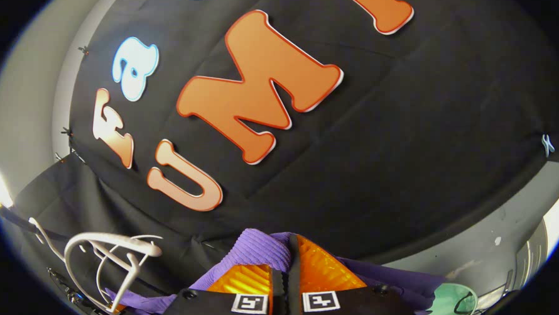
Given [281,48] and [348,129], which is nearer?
[281,48]

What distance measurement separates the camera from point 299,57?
0.43 m

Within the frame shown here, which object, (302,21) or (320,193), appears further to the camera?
(320,193)

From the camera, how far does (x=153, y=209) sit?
2.638ft

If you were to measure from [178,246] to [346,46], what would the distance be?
3.993 ft

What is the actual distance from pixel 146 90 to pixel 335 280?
0.69 m

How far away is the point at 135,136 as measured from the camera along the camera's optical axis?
0.59m

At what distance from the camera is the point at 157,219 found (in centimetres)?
84.0

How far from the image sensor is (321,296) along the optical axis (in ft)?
0.22

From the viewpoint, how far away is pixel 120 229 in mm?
762

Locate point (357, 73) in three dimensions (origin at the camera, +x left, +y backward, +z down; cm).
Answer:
(-19.2, -43.5, -23.5)

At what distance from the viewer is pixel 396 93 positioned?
0.44 metres

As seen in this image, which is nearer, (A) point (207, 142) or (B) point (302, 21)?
(B) point (302, 21)

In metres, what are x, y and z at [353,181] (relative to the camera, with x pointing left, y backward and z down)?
(-0.233, -0.601, 0.086)

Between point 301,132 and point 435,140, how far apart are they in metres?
0.43

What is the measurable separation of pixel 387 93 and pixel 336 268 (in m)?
0.50

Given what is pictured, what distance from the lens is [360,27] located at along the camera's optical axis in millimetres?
373
